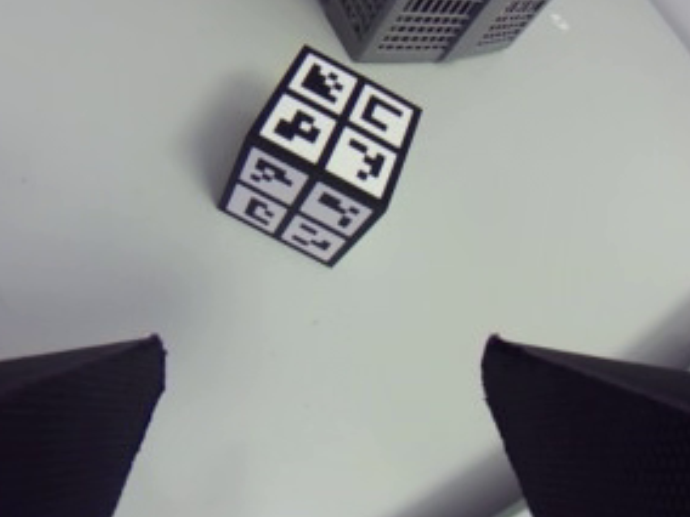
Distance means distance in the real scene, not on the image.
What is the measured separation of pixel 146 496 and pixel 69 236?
4.43 inches

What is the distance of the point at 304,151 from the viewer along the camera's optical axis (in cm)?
20.4

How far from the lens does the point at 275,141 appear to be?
0.661ft

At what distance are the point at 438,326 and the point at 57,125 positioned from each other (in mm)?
209

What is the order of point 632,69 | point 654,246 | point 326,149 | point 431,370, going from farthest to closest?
1. point 632,69
2. point 654,246
3. point 431,370
4. point 326,149

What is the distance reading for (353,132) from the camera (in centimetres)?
21.7

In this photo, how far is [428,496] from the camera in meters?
0.232

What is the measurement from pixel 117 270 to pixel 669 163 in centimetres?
43.8

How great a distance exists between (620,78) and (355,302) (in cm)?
36.1

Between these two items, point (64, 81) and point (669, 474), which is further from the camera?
point (64, 81)

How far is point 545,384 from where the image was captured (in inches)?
3.19

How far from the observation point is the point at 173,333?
219 millimetres

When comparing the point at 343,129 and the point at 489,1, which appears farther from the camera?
the point at 489,1

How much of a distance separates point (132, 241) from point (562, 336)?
0.763 ft

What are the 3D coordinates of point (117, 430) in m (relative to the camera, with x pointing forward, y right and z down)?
(0.080, -0.036, 0.028)

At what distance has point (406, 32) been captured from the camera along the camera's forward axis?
0.981ft

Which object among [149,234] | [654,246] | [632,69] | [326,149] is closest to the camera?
[326,149]

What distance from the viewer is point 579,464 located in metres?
0.071

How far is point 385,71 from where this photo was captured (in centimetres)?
32.4

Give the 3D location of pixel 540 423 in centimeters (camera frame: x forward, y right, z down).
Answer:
(8.2, 3.1, 2.7)

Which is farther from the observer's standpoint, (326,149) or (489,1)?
(489,1)

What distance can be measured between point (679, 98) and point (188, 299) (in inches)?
20.58

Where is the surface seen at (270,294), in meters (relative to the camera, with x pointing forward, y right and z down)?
(0.242, -0.033, 0.016)
